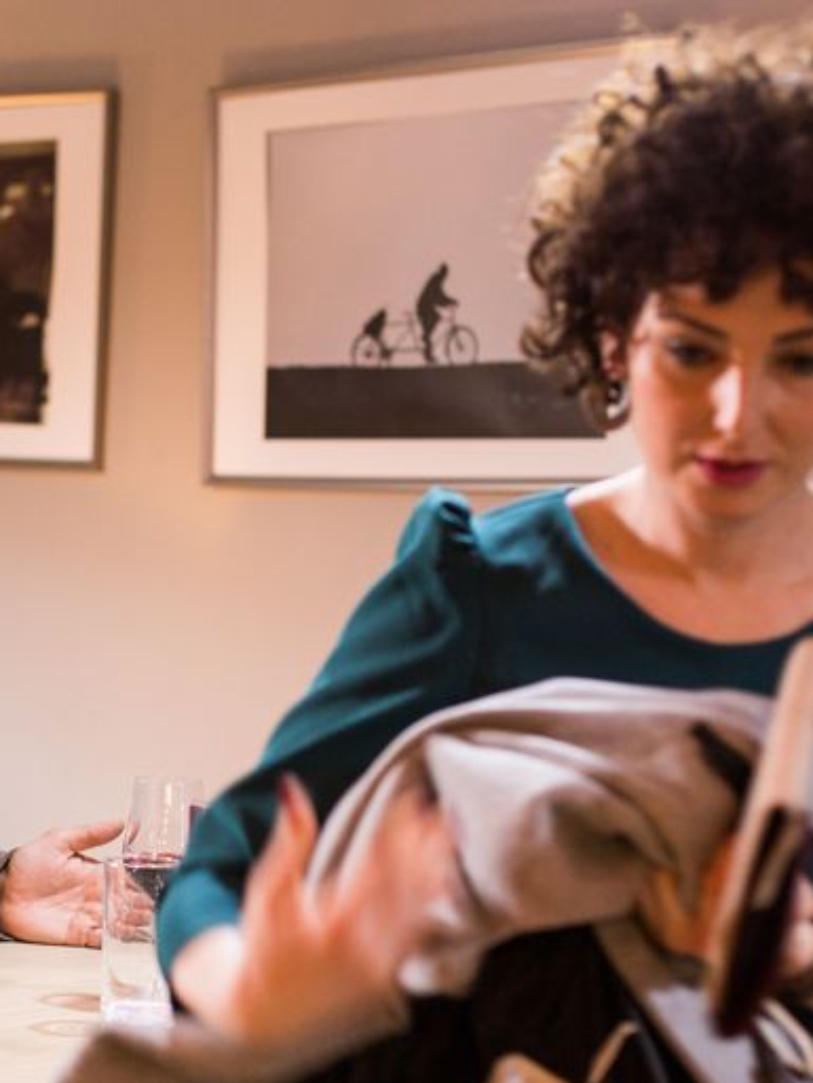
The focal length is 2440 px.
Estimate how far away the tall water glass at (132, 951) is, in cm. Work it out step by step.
Edge pixels: (139, 857), (135, 1026)
Actual span ≈ 16.4 cm
Span in the image = √((139 − 135)² + (1026 − 857)²) = 169 px
Distance from the camera = focal length × actual span / span in the image = 2440 × 16.4 / 169 = 236.8 cm
